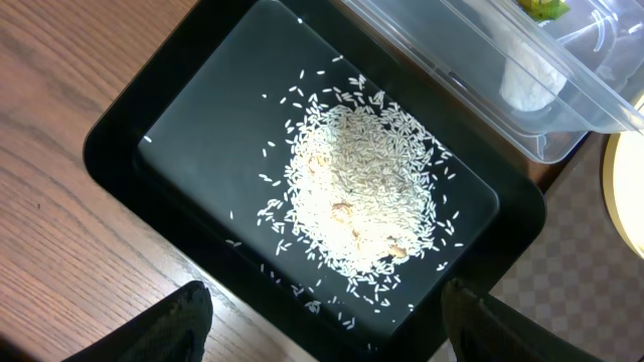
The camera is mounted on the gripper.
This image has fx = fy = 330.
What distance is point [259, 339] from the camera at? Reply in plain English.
Approximately 10.2 in.
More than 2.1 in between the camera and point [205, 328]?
yes
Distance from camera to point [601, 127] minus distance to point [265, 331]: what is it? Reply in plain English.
Looks like -3.0 in.
